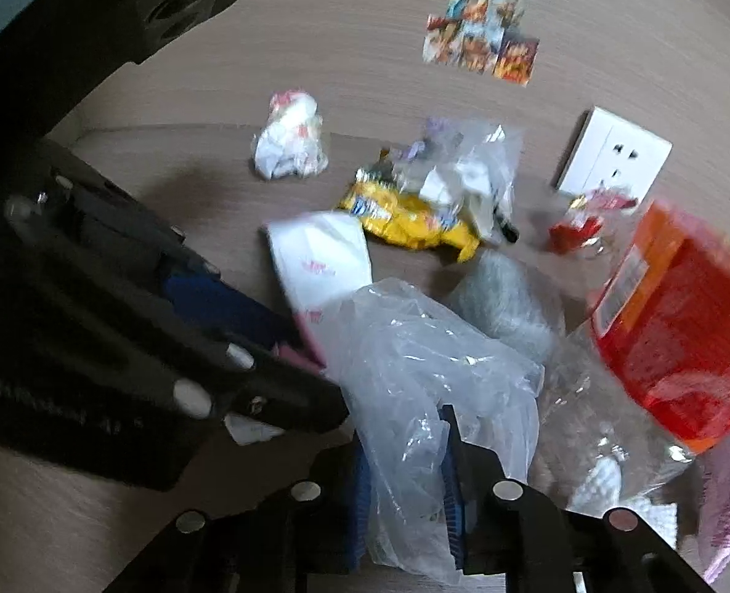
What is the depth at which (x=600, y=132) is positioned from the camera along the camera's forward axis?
240mm

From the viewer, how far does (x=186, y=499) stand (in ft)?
0.36

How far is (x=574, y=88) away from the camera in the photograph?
0.23 meters

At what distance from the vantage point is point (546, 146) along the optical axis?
27.2 centimetres

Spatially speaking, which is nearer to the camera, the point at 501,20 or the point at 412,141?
the point at 501,20

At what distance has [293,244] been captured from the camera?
155 millimetres

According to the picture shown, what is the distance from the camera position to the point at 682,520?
0.10m

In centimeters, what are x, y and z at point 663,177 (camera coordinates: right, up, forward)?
(26.3, 11.7, 25.1)

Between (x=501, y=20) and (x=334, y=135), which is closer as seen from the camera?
(x=501, y=20)

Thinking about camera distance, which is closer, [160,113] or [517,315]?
[517,315]

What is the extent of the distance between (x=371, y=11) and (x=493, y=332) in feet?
0.82

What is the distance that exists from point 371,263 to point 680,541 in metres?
0.21

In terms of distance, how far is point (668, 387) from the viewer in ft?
0.28

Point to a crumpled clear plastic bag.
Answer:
(425, 354)

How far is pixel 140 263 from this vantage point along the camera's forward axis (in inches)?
4.39

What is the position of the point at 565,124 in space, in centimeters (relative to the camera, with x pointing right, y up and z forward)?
(15.7, 14.4, 25.3)

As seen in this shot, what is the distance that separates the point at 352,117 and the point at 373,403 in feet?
0.87

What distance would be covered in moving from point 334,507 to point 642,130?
335 mm
